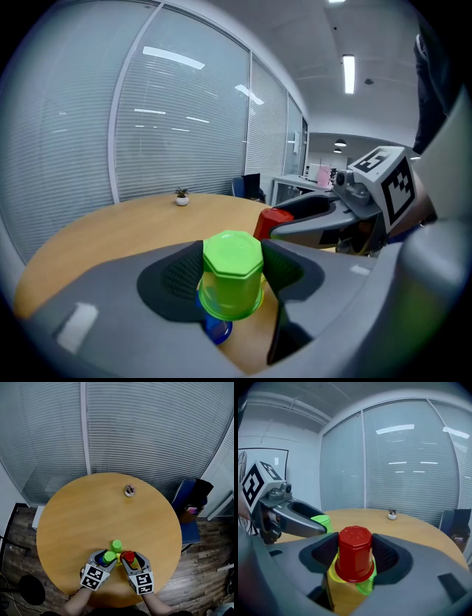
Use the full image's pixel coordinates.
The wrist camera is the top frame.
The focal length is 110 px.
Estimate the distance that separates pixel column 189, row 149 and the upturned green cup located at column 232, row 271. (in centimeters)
81 cm

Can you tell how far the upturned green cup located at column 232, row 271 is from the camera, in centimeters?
6 cm

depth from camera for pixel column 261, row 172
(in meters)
1.42 m

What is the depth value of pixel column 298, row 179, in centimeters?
163 cm

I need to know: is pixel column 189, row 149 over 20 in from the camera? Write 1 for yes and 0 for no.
1

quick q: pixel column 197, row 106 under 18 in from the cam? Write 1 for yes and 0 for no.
0

